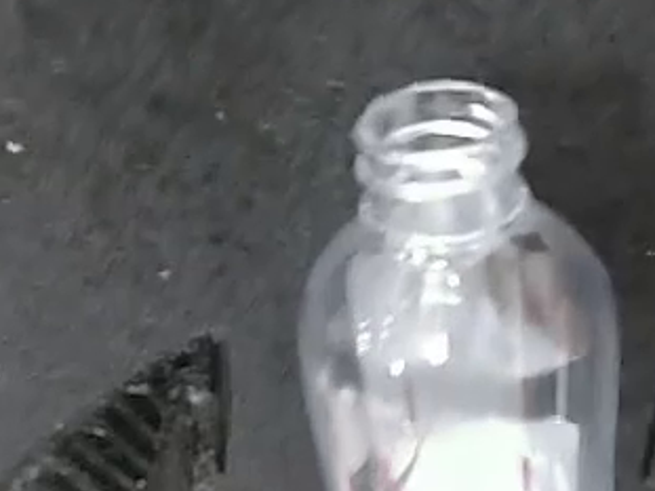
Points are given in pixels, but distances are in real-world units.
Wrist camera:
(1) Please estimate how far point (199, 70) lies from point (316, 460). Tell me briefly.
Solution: ~3 inches
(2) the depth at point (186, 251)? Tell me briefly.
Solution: Around 6 inches.
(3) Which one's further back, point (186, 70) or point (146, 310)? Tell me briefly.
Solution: Point (146, 310) is the more distant one.
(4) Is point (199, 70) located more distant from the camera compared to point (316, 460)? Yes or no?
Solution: no
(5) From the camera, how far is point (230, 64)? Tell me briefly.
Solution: The camera is 5 inches from point (230, 64).
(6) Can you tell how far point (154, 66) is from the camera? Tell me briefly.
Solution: Point (154, 66) sits about 5 inches away.
